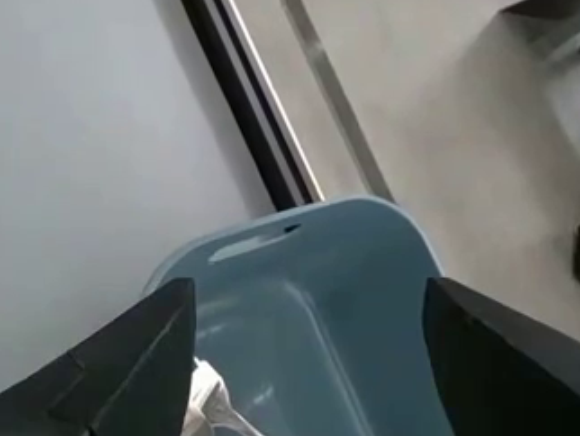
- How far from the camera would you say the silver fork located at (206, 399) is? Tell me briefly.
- The depth is 9 inches.
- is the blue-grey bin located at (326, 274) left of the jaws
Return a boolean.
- False
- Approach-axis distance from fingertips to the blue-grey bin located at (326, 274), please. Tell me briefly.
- Approximately 6 inches.
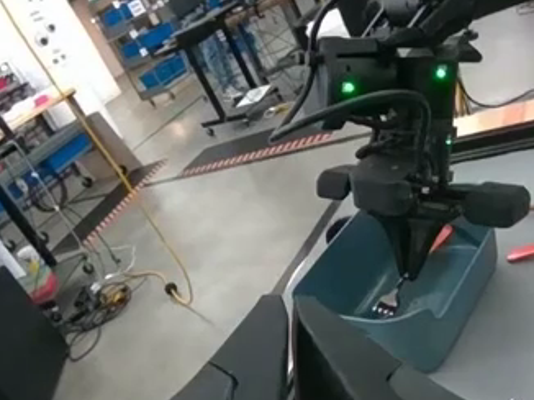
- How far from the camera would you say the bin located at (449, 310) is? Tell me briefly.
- The depth is 18 inches.
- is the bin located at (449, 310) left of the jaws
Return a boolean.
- False
